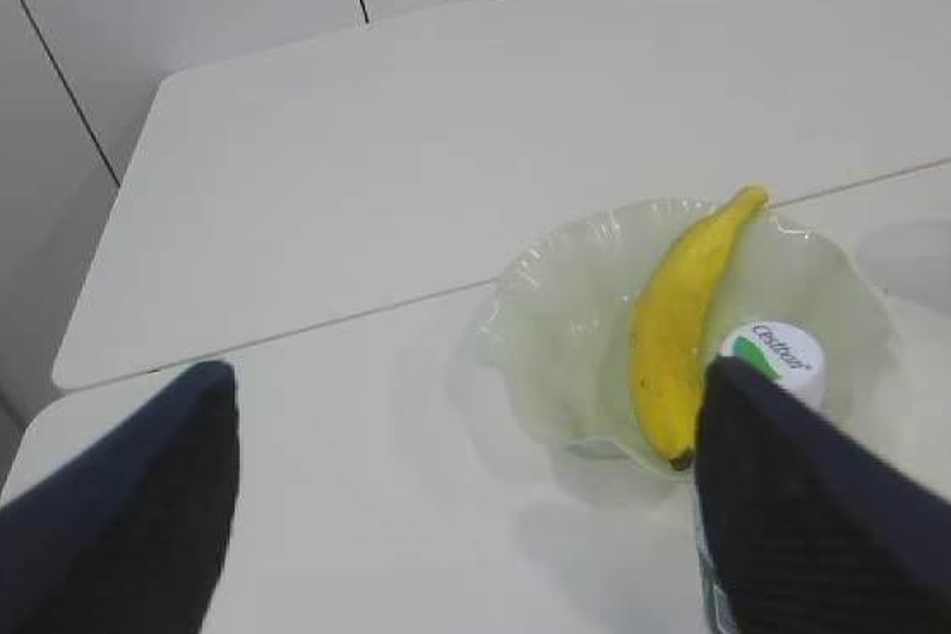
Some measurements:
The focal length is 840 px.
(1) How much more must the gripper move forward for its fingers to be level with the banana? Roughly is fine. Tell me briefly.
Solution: 33 cm ahead.
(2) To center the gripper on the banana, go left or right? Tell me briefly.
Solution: Right, as far as I can tell.
